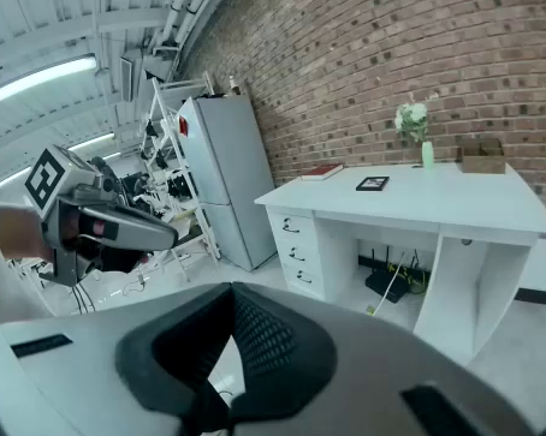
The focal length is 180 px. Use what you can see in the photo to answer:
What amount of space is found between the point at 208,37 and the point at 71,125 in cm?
341.1

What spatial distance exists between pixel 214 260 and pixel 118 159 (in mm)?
3592

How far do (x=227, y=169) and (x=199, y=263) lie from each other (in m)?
1.211

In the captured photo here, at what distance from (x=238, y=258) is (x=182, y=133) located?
1.232 m

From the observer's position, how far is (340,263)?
3.770 feet

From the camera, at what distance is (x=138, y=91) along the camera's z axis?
1.872m

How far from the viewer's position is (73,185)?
0.427 feet

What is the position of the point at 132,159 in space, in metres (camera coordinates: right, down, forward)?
(-3.234, -1.342, 3.320)

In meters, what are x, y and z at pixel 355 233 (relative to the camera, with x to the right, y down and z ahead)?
(0.570, 0.113, 1.257)

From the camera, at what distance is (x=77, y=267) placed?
0.492 ft

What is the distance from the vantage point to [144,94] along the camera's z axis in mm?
1944

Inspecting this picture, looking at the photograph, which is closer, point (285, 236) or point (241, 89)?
point (285, 236)

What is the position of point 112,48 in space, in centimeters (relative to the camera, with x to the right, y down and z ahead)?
(-186.0, -206.4, 110.3)

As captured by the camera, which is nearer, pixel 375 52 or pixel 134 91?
pixel 375 52

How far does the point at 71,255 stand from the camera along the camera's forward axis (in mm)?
143

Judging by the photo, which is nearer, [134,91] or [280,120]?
[280,120]

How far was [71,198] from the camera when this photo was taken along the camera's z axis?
12.7 cm

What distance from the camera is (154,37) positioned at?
3.860ft

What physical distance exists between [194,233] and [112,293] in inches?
55.93

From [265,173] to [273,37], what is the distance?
1096 millimetres

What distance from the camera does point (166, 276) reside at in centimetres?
186.1

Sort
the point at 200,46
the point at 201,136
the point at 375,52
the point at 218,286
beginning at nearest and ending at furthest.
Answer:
the point at 218,286 < the point at 375,52 < the point at 201,136 < the point at 200,46

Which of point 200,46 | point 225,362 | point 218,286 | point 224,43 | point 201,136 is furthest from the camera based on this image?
point 200,46
